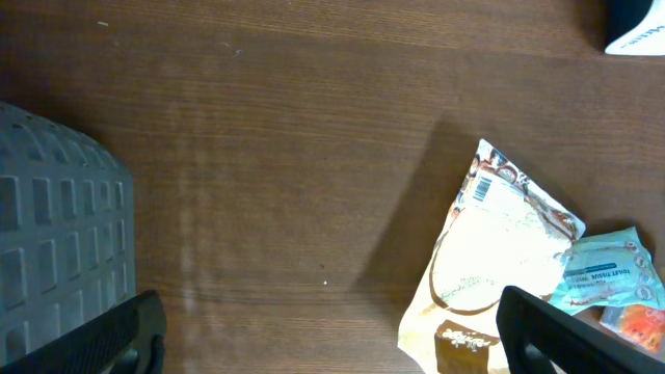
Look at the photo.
(1) Answer farther or closer: relative to the camera, which way must the grey crate near (x=68, y=278) move to reach the snack bag near (x=511, y=232)?
Solution: farther
(2) hey, in this photo is the snack bag near (x=511, y=232) on the left or right side of the grey crate near (x=68, y=278)?
Solution: right
